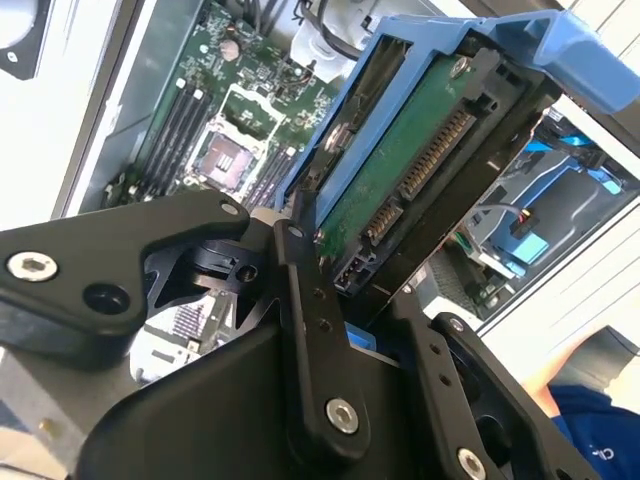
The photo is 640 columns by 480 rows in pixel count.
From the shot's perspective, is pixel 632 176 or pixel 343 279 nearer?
pixel 343 279

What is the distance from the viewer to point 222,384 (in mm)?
69

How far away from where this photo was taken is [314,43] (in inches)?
13.48

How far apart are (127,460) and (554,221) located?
435 mm

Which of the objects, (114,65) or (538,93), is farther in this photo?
(114,65)

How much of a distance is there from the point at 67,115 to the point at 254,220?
19.45 inches

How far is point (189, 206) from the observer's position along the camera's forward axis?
9.9 cm

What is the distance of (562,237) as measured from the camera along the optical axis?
38.0 cm

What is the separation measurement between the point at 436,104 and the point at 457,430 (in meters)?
0.078

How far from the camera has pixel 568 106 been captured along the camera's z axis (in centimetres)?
29.8

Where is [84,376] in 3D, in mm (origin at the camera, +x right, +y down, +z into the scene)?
(-38, 22, 64)

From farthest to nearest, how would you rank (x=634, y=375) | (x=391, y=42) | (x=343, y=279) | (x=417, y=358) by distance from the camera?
1. (x=634, y=375)
2. (x=391, y=42)
3. (x=343, y=279)
4. (x=417, y=358)

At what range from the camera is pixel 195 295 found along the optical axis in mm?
105

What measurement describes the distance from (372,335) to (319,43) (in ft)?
0.980

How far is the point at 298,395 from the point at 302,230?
60mm

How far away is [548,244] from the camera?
0.368 meters

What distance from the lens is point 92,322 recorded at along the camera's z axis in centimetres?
6.2

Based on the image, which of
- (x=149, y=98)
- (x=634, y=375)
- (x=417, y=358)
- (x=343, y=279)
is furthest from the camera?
(x=634, y=375)

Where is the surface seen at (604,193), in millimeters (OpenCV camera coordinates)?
(263, -41, 360)

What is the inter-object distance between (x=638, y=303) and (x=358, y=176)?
788 mm

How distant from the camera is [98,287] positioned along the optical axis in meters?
0.068

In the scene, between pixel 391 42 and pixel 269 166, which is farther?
pixel 269 166

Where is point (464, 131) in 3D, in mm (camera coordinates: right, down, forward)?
(36, -26, 96)
